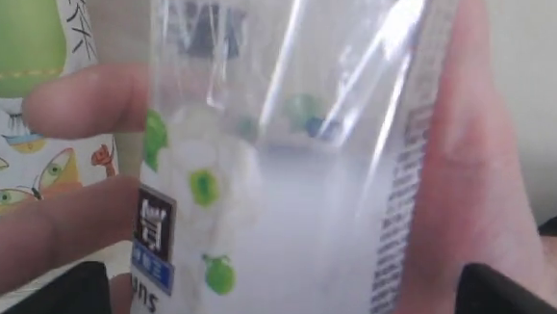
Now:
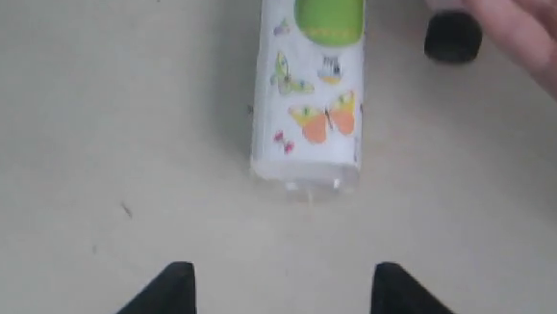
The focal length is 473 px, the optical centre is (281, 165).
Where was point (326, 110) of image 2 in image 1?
[34, 188]
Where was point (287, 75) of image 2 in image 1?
out of view
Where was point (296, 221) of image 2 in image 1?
hidden
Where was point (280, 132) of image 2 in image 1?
out of view
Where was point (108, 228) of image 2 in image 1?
out of view
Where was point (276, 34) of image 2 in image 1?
out of view
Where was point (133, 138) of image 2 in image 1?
out of view
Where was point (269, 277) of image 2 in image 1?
out of view
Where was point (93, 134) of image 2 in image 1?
out of view
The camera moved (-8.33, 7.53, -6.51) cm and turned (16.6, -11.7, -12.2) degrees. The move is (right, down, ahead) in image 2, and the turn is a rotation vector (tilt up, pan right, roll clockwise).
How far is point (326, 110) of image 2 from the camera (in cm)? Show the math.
In image 1: (34, 188)
Lens distortion: small
With the camera's turn undone = (34, 188) rotated by (-16.6, 11.7, 12.2) degrees = (126, 281)
Parallax in x = 126 - 326 = -200 px
Pixels from centre = 126 - 281 = -155 px
Depth = (focal length · move right - pixels from centre · move ahead) / parallax = (473 · (-8.33) - (-155) · (-6.51)) / (-200) = (-3940.09 - 1009.05) / (-200) = -4949.14 / (-200) = 24.7 cm
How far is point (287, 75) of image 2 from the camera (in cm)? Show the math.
In image 1: out of view, so can't triangulate
Depth ≈ 25.6 cm
